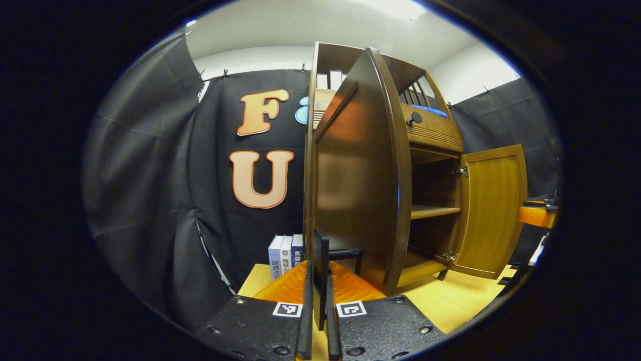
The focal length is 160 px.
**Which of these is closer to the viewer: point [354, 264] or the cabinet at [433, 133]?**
Point [354, 264]

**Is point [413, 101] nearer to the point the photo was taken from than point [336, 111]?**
No

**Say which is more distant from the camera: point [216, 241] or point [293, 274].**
Point [216, 241]

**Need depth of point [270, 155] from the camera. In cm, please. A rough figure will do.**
71cm

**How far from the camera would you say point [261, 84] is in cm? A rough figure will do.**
74cm

